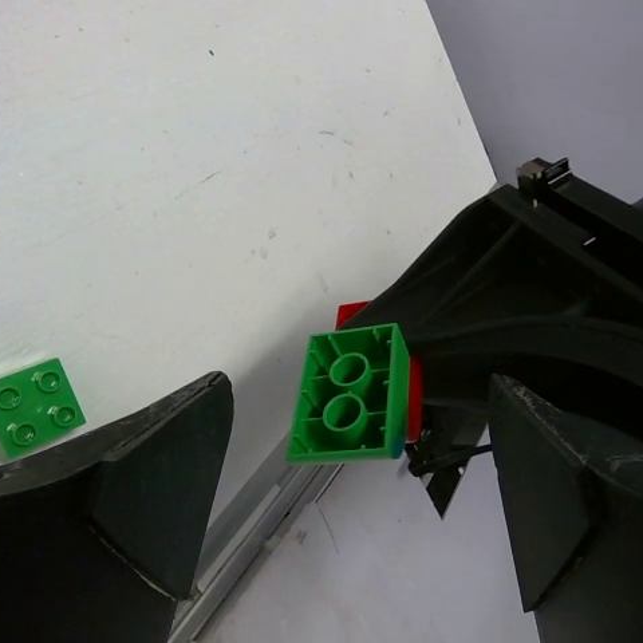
### Compared with the green lego at <352, 398>, which side edge of the frame is the small green brick at <28, 407> closer to, right or left?
left

### When the small green brick at <28, 407> is dragged toward the photo's centre, which side of it trails, left or right?
left

